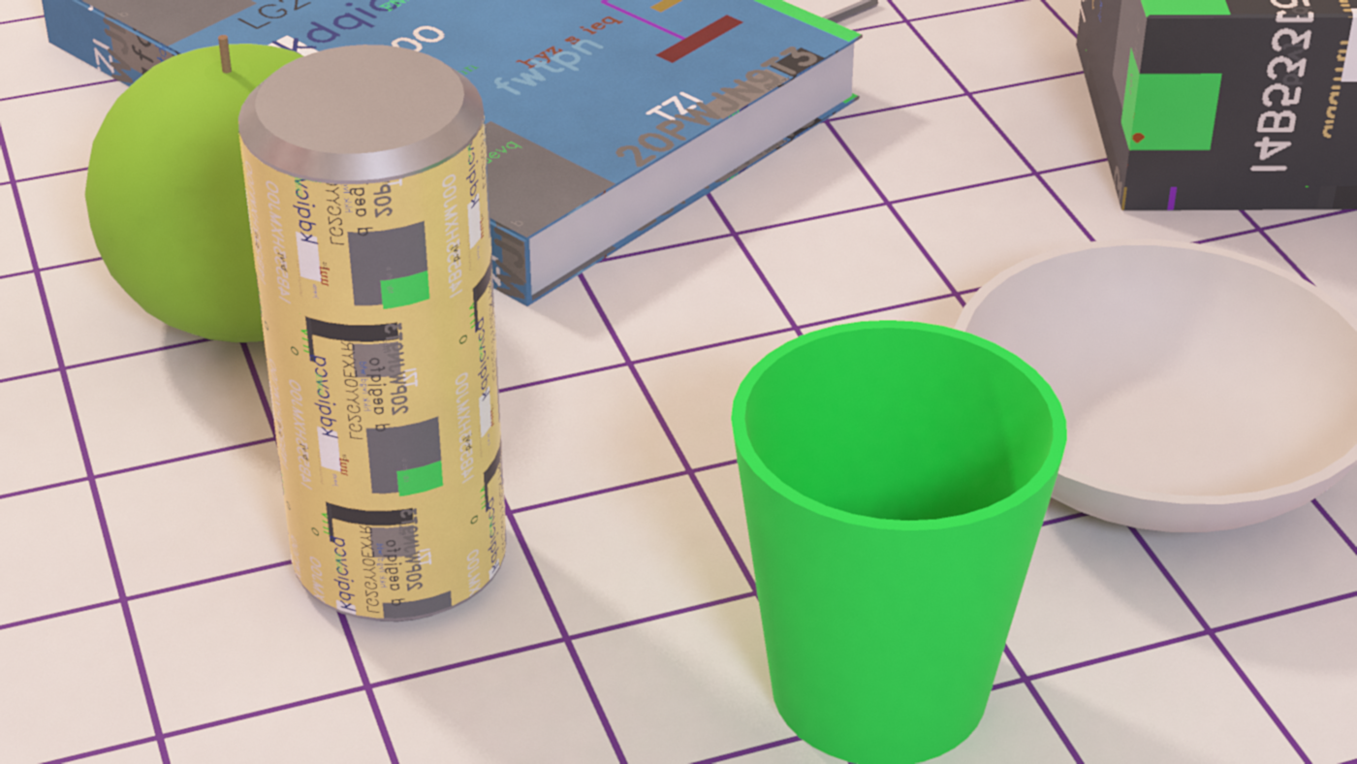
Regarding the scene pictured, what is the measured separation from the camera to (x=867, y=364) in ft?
1.878

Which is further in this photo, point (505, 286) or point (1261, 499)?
point (505, 286)

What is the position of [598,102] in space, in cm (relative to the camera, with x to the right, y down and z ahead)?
(-2.4, -8.4, 75.3)

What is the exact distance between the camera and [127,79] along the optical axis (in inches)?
31.59

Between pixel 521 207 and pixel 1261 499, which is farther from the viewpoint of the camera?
pixel 521 207

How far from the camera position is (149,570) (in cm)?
62.3

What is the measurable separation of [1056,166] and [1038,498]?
26.2cm

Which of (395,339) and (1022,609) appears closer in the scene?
(395,339)

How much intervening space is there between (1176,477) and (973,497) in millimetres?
89

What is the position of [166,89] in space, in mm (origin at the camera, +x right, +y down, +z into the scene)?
(-134, -77, 660)

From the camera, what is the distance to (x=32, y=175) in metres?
0.764

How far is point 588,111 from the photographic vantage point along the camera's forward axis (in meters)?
0.749

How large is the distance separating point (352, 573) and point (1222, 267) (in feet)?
0.825

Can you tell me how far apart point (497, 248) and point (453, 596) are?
0.136 metres

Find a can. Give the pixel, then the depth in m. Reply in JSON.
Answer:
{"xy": [379, 326], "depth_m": 0.549}

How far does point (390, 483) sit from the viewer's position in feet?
1.892

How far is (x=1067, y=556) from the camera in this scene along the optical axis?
628mm

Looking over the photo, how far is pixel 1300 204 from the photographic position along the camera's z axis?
748 millimetres
